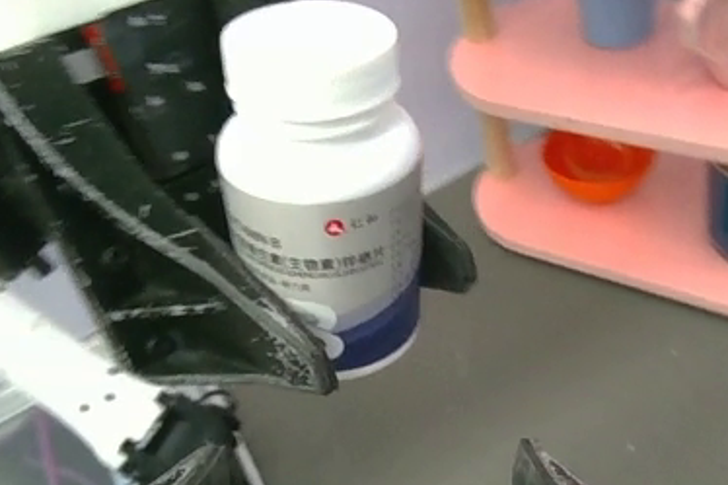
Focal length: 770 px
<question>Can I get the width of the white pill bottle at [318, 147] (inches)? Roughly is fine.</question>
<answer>2 in, roughly.</answer>
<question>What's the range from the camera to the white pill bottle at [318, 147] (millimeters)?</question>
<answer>I'd say 170 mm.</answer>
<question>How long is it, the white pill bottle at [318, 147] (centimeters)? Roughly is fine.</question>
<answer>It measures roughly 8 cm.</answer>
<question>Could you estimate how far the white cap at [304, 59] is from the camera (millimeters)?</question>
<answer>Approximately 162 mm.</answer>
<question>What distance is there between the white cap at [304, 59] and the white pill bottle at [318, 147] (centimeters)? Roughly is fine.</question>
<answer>My estimate is 2 cm.</answer>
